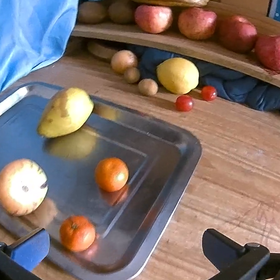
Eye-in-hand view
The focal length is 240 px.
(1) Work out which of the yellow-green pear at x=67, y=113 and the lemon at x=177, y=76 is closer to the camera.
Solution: The yellow-green pear
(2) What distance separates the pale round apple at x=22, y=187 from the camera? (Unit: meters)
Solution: Roughly 0.194 meters
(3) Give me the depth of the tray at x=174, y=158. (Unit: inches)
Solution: Roughly 10.2 inches
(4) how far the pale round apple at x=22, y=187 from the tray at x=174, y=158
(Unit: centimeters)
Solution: Roughly 16.0 centimeters
